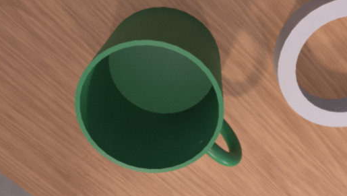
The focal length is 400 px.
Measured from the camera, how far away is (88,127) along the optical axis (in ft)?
0.857

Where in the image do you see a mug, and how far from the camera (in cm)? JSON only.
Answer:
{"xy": [156, 95], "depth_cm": 33.2}

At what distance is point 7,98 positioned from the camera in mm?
348

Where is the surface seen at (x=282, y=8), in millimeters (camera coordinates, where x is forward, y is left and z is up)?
(297, -82, 67)

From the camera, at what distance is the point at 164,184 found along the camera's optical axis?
375 mm

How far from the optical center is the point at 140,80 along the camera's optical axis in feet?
1.073

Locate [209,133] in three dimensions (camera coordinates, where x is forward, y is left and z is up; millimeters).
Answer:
(263, -24, -23)

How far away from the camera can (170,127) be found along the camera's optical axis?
1.035 feet

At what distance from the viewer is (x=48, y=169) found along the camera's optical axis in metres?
0.377

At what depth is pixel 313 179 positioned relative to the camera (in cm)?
36.0

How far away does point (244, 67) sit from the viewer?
31.9 centimetres
